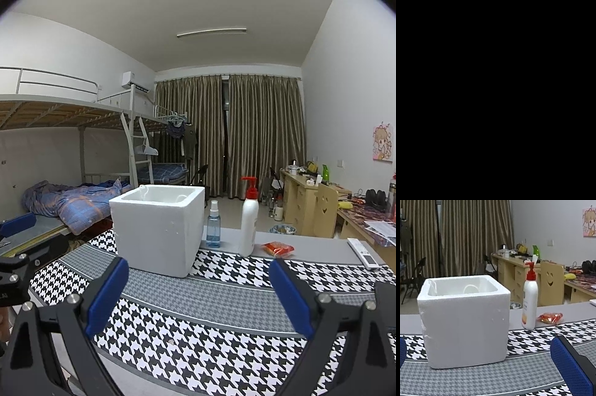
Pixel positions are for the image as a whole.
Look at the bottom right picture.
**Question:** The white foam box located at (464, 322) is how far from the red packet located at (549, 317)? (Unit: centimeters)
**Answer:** 33.1 cm

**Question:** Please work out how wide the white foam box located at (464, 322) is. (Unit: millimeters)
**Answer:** 167 mm

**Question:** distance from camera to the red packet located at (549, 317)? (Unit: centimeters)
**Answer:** 52.3 cm

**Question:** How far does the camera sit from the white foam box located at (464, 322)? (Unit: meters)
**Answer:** 0.316 m

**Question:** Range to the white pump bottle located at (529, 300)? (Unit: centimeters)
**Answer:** 47.3 cm

